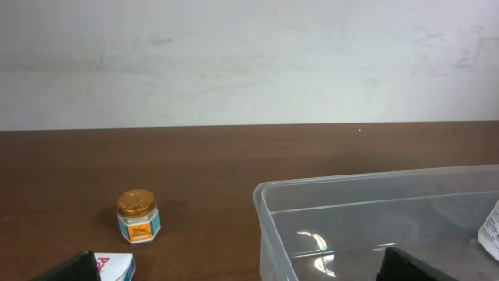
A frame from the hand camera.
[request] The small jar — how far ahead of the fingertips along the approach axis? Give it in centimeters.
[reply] 17.8 cm.
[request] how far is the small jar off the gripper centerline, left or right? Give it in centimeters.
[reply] Left: 10.9 cm.
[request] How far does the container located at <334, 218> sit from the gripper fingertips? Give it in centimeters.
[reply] 22.3 cm.
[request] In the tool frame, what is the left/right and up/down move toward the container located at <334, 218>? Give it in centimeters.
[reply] Right: 9.3 cm, then down: 11.0 cm.
